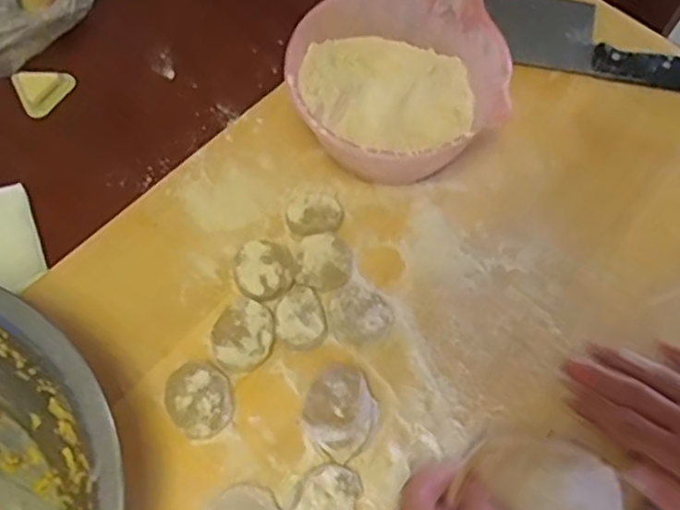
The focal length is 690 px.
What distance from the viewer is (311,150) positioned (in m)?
0.540

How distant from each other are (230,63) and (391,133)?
0.207 metres

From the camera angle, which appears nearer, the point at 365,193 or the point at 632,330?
the point at 632,330

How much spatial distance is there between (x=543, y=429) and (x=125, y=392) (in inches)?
10.98

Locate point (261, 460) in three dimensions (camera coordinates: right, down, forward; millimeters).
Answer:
(-51, 133, 449)

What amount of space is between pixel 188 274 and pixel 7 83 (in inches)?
11.28

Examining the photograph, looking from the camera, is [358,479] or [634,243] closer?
[358,479]

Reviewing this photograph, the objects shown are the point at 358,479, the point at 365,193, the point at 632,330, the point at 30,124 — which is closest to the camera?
the point at 358,479

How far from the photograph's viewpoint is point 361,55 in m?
0.540

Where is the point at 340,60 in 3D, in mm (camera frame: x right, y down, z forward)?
(0, -149, 531)

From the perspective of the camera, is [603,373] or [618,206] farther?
[618,206]

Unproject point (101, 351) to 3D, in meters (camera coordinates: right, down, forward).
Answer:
(-0.164, 0.066, 0.478)

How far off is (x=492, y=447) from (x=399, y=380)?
0.252 ft

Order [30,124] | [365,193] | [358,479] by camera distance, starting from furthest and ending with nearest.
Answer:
[30,124] > [365,193] > [358,479]

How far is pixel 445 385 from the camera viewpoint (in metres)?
0.469

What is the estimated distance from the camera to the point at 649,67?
22.44 inches

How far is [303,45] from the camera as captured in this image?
50.4cm

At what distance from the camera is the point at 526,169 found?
0.544 meters

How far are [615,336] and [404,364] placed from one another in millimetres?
148

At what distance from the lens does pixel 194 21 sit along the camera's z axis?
2.171 feet

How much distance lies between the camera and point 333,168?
1.756 ft

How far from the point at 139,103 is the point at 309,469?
1.203 ft

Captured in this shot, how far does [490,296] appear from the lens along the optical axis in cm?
49.8
